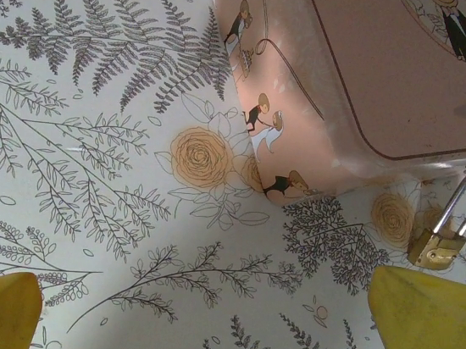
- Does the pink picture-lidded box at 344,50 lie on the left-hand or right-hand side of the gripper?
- Right, I think.
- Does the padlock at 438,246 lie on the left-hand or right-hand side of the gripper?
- Right, I think.
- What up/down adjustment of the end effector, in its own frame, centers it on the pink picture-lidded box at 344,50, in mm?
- It's 54 mm up in the gripper's frame.
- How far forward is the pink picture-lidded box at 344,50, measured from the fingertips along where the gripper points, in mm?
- 85 mm in the pointing direction.
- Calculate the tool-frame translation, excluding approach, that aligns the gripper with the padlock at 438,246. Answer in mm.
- Go 153 mm right and 67 mm down.
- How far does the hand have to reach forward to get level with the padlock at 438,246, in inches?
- About 3.9 in, forward only.
